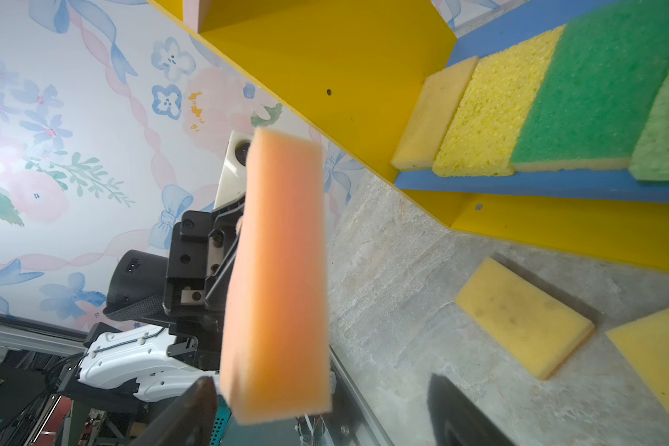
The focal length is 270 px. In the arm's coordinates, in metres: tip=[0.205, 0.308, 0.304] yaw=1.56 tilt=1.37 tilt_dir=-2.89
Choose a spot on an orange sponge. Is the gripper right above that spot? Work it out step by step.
Orange sponge: pixel (274, 361)
Going straight down, the gripper lands at: (318, 391)
Gap right in the picture ≈ 0.010 m (measured in the arm's xy plane; from this camera angle, the point appears left of the landing spot)
Gap up in the picture ≈ 0.001 m
Picture right, in the arm's axes = (cos(yaw), sin(yaw)) = (cos(1.56), sin(1.56)) = (0.011, 1.000)
Picture up, in the arm's axes = (-sin(yaw), cos(yaw)) = (-1.000, 0.011)
Move = gap right × picture right + gap up × picture up = 0.010 × (0.011, 1.000) + 0.001 × (-1.000, 0.011) = (-0.001, 0.010) m
New position = tip + move = (0.205, 0.308) + (-0.001, 0.010) = (0.204, 0.318) m
Distance to move = √((-0.001)² + 0.010²) = 0.010 m
Lined up (within 0.02 m)? 0.010 < 0.02, so yes
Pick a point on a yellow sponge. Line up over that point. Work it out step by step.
Yellow sponge: pixel (536, 326)
Going straight down, the gripper lands at: (318, 391)
Gap right in the picture ≈ 0.022 m
Gap up in the picture ≈ 0.096 m
Picture right, in the arm's axes = (cos(yaw), sin(yaw)) = (cos(1.56), sin(1.56)) = (0.011, 1.000)
Picture up, in the arm's axes = (-sin(yaw), cos(yaw)) = (-1.000, 0.011)
Move = gap right × picture right + gap up × picture up = 0.022 × (0.011, 1.000) + 0.096 × (-1.000, 0.011) = (-0.096, 0.023) m
New position = tip + move = (0.205, 0.308) + (-0.096, 0.023) = (0.109, 0.331) m
Distance to move = √((-0.096)² + 0.023²) = 0.099 m
Lined up to begin with (within 0.02 m)? 0.099 ≥ 0.02, so no
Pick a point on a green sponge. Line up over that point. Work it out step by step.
Green sponge: pixel (618, 45)
Going straight down, the gripper lands at: (318, 391)
Gap right in the picture ≈ 0.170 m
Gap up in the picture ≈ 0.173 m
Picture right, in the arm's axes = (cos(yaw), sin(yaw)) = (cos(1.56), sin(1.56)) = (0.011, 1.000)
Picture up, in the arm's axes = (-sin(yaw), cos(yaw)) = (-1.000, 0.011)
Move = gap right × picture right + gap up × picture up = 0.170 × (0.011, 1.000) + 0.173 × (-1.000, 0.011) = (-0.171, 0.172) m
New position = tip + move = (0.205, 0.308) + (-0.171, 0.172) = (0.034, 0.480) m
Distance to move = √((-0.171)² + 0.172²) = 0.243 m
Lined up to begin with (within 0.02 m)? 0.243 ≥ 0.02, so no
